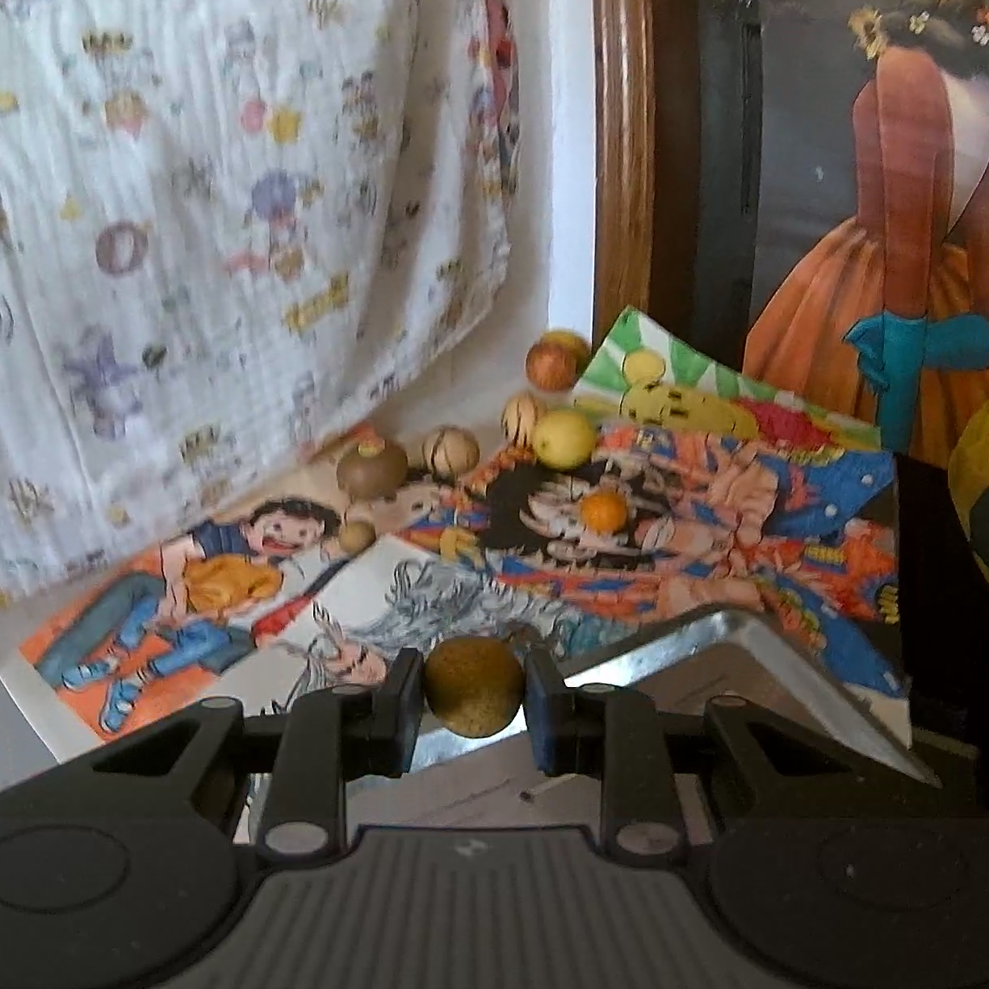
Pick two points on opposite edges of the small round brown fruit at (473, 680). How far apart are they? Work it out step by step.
Real span ≈ 2.5 cm
Opposite edges: (473, 637), (473, 739)
Apparent span = 739 - 637 = 102 px
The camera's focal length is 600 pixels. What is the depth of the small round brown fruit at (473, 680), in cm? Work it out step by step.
Distance from the camera = focal length × real span / apparent span = 600 × 2.5 / 102 = 14.7 cm
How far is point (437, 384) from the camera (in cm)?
65.5
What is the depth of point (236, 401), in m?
0.41
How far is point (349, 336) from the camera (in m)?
0.48
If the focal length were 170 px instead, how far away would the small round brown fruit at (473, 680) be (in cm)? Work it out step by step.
Distance from the camera = focal length × real span / apparent span = 170 × 2.5 / 102 = 4.2 cm
